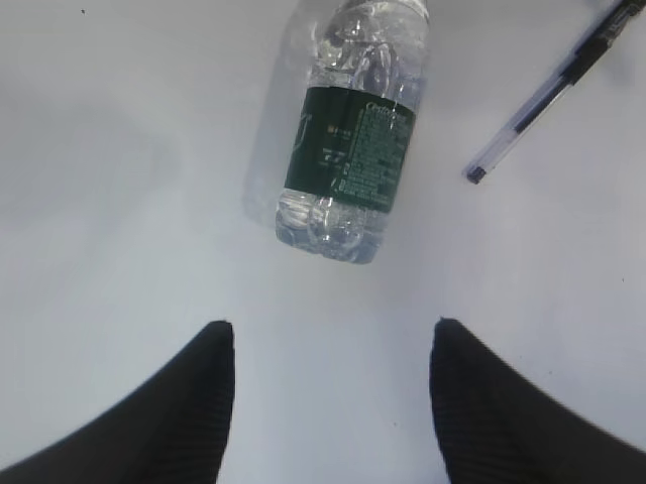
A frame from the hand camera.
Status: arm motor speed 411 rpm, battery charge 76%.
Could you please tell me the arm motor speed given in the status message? 411 rpm
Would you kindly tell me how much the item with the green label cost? I'm sorry, but I can't tell its price from the photo.
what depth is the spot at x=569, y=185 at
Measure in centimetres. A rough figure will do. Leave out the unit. 31
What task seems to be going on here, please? The gripper seems to be reaching towards a plastic bottle, perhaps to pick it up.
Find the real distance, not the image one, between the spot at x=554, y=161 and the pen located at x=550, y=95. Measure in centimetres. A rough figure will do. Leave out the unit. 4
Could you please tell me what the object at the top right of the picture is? A pen with a clear barrel
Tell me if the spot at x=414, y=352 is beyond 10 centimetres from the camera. Yes
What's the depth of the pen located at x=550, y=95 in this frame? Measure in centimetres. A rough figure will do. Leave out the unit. 30
